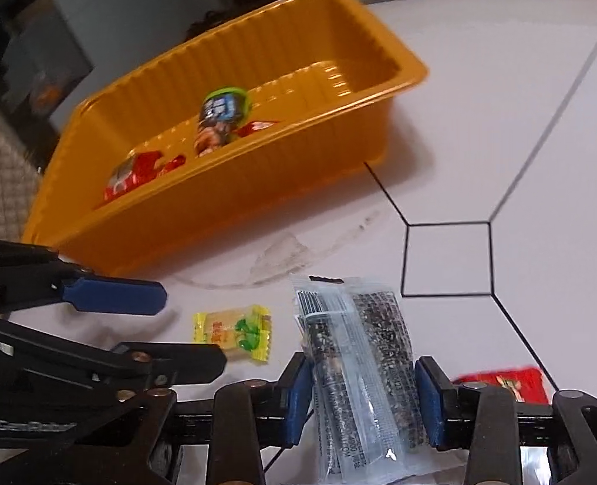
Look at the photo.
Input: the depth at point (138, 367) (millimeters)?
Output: 150 millimeters
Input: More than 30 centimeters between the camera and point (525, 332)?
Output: No
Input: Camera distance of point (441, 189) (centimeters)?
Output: 24.6 centimeters
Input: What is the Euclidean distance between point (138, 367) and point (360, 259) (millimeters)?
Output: 132 millimeters
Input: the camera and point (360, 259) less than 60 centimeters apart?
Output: Yes
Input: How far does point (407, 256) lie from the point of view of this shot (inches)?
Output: 8.9 inches
